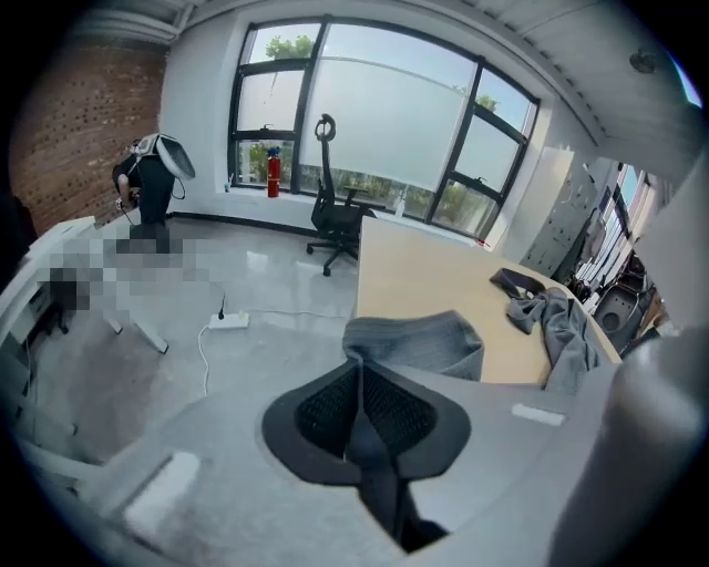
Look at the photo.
Query: So is point [404, 219] further from the camera than 2.9m, would you say? Return JSON.
Result: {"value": false}
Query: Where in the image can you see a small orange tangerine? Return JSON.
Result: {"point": null}
Query: How far is the fire extinguisher from me, looking through this camera, in m? Return JSON.
Result: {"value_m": 1.43}
